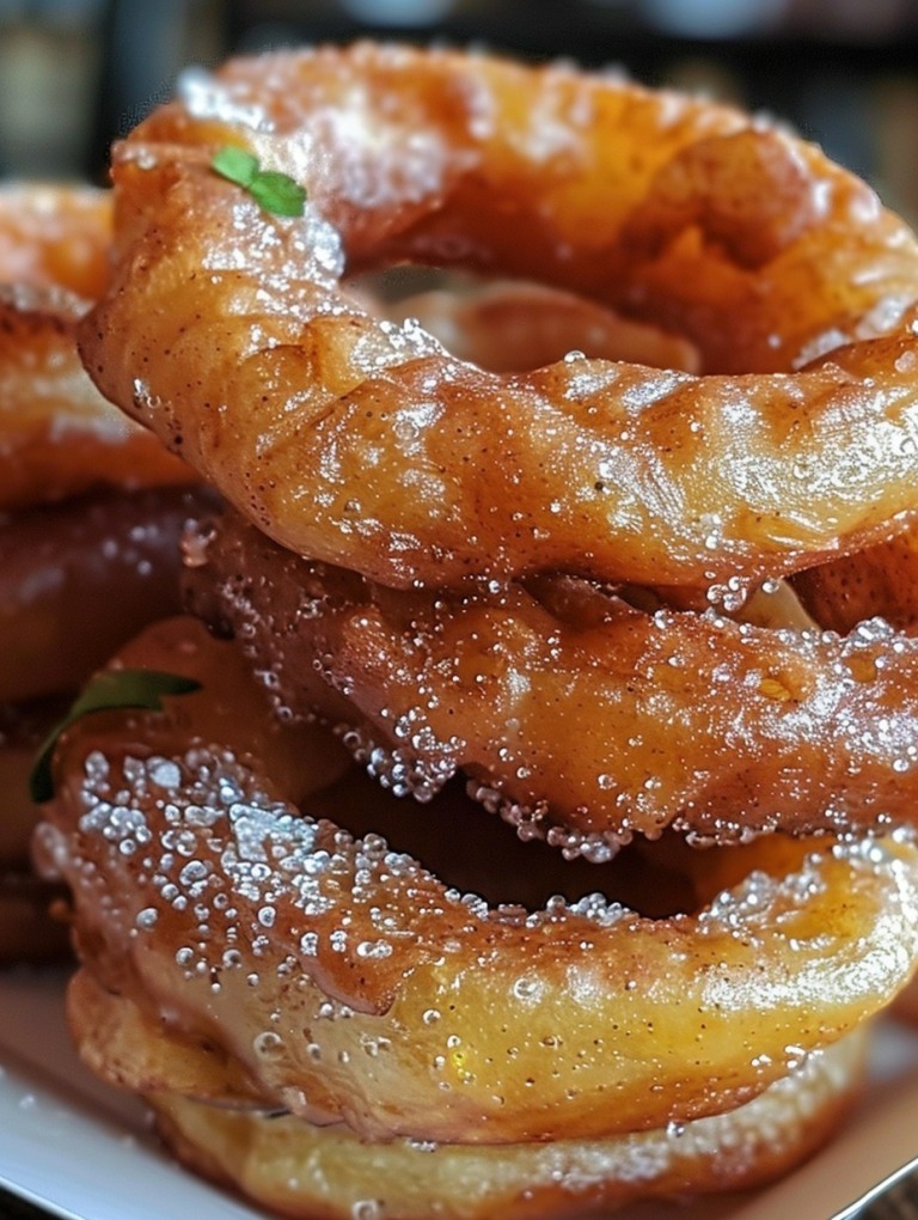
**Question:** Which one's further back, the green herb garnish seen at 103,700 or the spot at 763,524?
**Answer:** The green herb garnish seen at 103,700 is deeper.

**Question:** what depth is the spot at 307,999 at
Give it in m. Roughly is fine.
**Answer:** The spot at 307,999 sits about 0.19 m away.

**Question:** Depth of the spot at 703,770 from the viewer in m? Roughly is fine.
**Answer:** Around 0.19 m.

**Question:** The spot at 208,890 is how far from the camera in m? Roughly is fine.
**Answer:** Its depth is about 0.19 m.

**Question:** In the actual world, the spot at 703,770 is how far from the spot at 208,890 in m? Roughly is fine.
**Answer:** About 0.04 m.

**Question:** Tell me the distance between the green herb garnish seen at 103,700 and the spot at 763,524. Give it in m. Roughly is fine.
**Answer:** I get 0.07 m.

